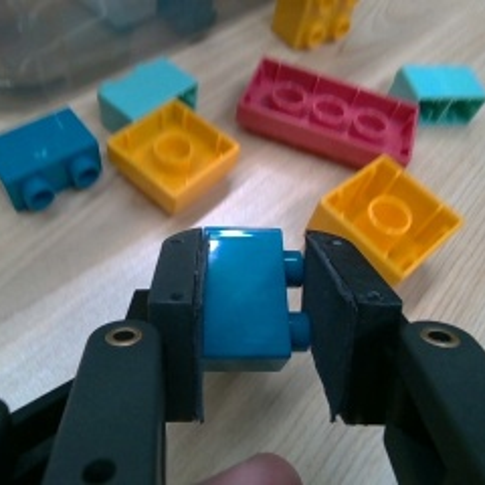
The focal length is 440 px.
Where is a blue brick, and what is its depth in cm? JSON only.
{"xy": [41, 156], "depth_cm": 13.4}
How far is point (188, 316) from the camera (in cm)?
7.1
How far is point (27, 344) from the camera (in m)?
0.119
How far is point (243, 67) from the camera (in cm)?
19.2
